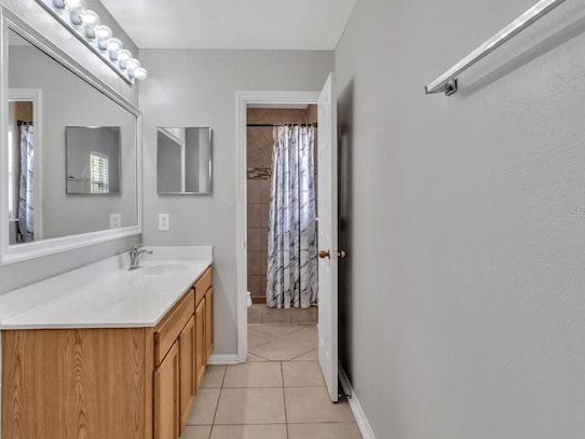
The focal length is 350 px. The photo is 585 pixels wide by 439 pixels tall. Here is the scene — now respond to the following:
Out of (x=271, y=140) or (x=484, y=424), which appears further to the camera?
(x=271, y=140)

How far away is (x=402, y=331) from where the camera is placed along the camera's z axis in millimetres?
1395

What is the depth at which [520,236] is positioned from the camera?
739 millimetres

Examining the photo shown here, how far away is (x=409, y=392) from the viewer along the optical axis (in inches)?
52.2

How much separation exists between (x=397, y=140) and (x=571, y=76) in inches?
31.3

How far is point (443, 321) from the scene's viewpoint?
1067 millimetres

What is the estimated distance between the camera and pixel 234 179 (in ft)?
8.69

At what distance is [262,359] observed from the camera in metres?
2.76

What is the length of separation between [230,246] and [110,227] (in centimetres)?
87

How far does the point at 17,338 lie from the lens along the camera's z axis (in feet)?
4.00

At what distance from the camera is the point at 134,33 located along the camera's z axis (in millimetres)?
2358

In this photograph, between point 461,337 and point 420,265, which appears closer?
point 461,337

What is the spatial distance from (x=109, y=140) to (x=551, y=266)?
2.29 meters

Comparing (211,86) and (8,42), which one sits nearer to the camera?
(8,42)

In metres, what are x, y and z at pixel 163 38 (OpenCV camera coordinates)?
(-0.93, -1.31, 2.43)

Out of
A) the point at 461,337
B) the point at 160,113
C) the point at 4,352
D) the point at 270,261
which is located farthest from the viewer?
the point at 270,261

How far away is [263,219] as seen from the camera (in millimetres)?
4046

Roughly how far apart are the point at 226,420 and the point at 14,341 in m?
1.21

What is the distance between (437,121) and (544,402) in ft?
2.52

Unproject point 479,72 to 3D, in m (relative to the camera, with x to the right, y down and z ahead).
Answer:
(0.46, -0.36, 0.86)

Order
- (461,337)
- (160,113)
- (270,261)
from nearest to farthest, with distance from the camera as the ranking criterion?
(461,337) → (160,113) → (270,261)

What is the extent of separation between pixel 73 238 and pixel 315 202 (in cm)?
245

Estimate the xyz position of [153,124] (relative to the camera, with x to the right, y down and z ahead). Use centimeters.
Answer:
(-107, -73, 261)
